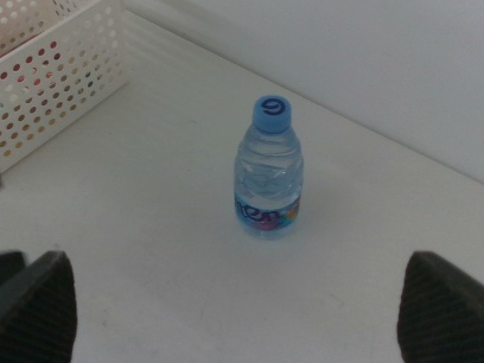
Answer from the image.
Measured from the camera, the bottle is 17.9 in away.
The bottle is roughly 2.4 in across.
